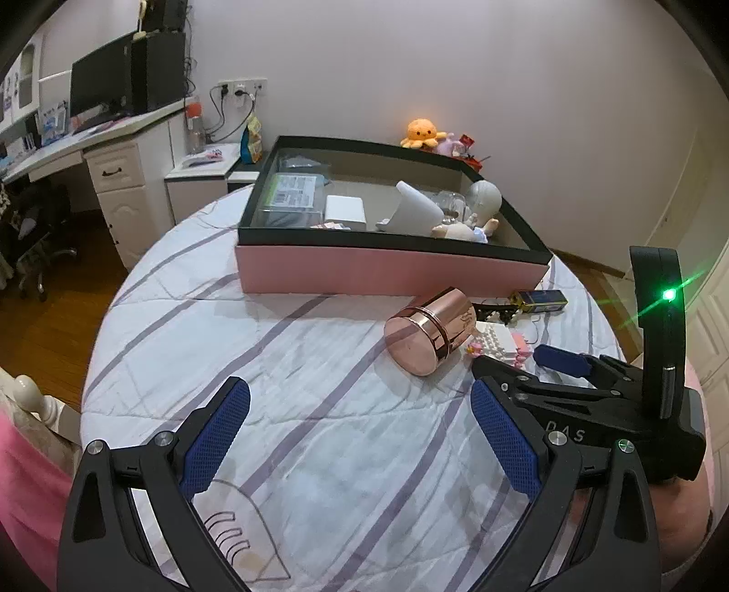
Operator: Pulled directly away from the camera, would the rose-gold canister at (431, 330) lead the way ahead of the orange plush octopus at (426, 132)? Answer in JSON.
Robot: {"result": "no"}
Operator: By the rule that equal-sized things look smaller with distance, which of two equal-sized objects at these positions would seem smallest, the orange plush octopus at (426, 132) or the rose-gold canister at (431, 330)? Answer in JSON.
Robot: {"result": "the orange plush octopus"}
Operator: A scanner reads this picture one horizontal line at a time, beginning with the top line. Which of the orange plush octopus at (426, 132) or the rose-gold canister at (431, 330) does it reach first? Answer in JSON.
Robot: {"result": "the orange plush octopus"}
